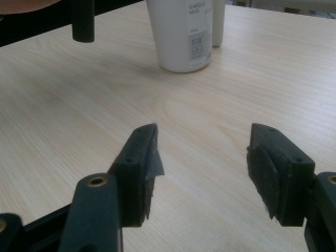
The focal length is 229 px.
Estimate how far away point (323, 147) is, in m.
0.18
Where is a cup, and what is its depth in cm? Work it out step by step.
Pixel: (182, 36)
Edges: (153, 36), (212, 36)
Apparent span = 212 - 153 = 59 px
Actual span ~ 6.8 cm
Depth = focal length * actual span / apparent span = 229 * 6.8 / 59 = 26.4 cm
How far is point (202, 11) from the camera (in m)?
0.23
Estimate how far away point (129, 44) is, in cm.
37.0
